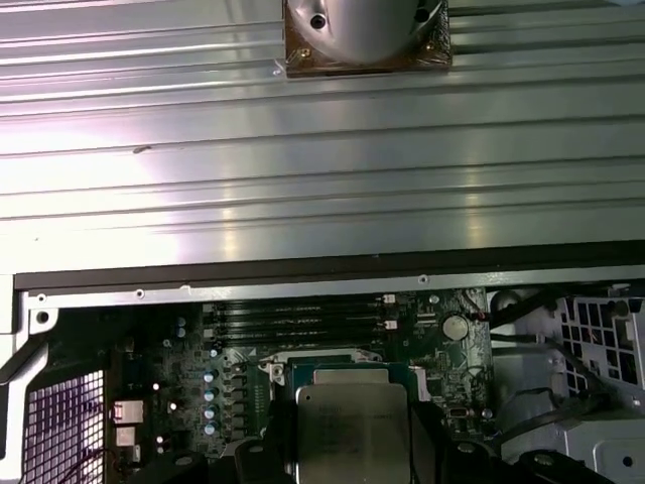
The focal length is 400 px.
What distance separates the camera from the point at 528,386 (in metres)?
0.34

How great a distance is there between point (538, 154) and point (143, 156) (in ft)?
1.25

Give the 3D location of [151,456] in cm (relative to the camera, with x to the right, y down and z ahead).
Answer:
(-13.9, 16.9, 32.0)

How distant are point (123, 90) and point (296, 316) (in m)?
0.29

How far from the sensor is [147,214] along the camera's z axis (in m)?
0.38

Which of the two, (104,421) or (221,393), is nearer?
(104,421)

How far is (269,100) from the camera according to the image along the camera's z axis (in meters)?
0.39

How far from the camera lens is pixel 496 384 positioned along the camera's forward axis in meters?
0.34

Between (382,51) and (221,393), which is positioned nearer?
(221,393)

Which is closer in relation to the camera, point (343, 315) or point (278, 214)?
point (343, 315)

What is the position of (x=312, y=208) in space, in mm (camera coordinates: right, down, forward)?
(-9, -37, 378)

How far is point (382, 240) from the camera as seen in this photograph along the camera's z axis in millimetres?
373

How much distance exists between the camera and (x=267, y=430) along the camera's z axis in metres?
0.12

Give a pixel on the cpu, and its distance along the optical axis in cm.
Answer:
(352, 436), 14.1 cm

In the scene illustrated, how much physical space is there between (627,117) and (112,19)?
519mm

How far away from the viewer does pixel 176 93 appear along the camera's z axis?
39.5 cm

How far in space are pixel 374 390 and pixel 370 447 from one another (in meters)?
0.02

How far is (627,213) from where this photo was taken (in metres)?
0.36
